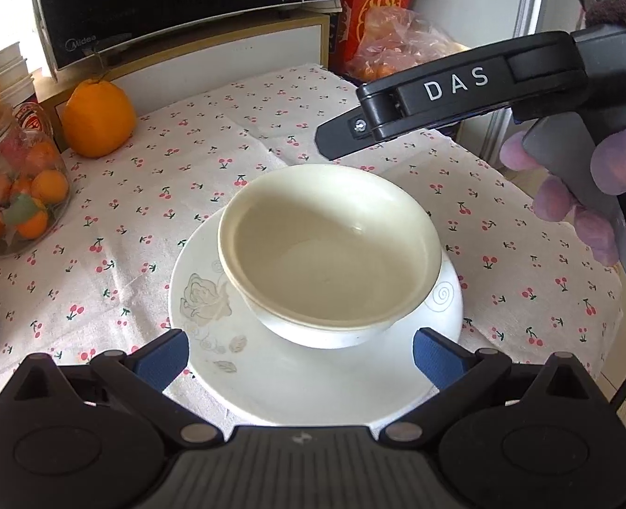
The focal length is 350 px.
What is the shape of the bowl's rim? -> The rim of the bowl is round.
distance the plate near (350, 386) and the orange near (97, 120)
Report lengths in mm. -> 375 millimeters.
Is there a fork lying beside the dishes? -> No, there is no fork beside the dishes.
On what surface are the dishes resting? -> The dishes are resting on a table covered with a white cloth that has a red cherry print.
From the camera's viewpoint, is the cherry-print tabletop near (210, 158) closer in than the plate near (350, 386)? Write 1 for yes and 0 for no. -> 0
